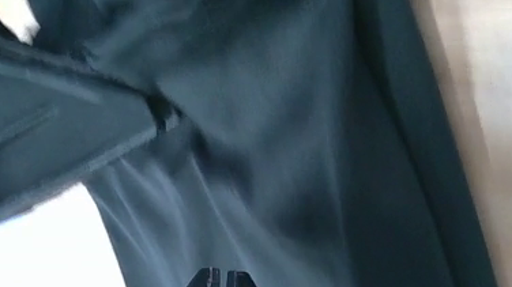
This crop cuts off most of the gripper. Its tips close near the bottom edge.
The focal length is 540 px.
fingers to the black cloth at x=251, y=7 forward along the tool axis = 5.0 centimeters.
